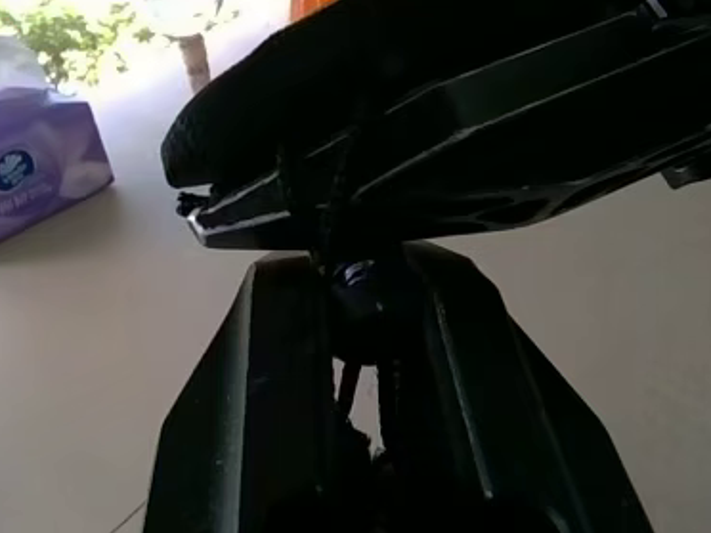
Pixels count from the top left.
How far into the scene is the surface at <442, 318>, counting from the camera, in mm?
76 millimetres

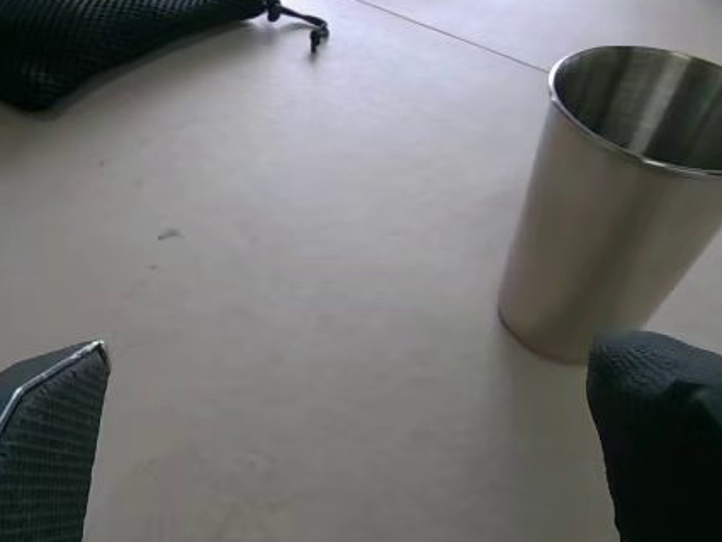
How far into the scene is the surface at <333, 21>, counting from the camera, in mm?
385 millimetres

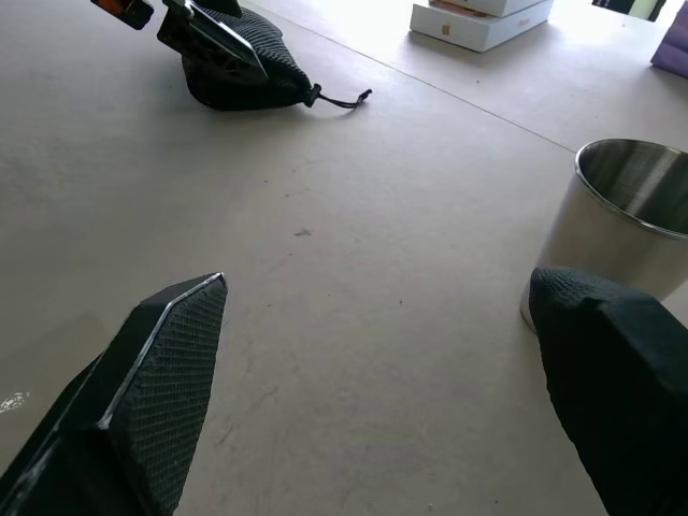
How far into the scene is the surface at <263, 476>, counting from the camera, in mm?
149 millimetres

